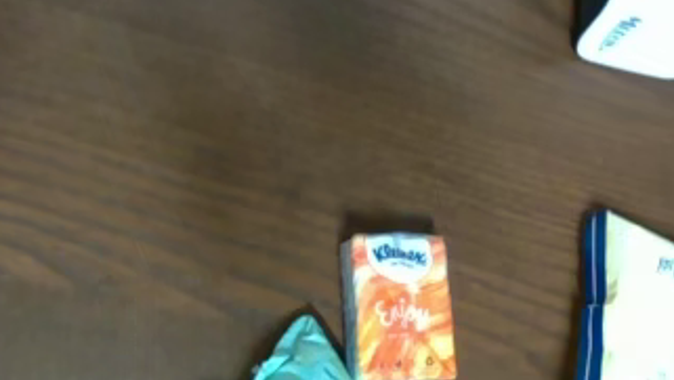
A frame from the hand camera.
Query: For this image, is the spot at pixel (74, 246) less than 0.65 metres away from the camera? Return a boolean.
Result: true
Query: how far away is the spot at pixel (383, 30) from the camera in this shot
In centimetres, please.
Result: Estimated at 40.8 centimetres.
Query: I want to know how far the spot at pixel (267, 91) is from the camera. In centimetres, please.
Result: Depth: 38.1 centimetres.
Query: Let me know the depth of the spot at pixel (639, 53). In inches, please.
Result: Approximately 16.6 inches.
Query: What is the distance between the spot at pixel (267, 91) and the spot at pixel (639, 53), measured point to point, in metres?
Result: About 0.230 metres.
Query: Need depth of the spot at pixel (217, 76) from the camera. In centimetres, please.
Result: I'd estimate 37.7 centimetres.
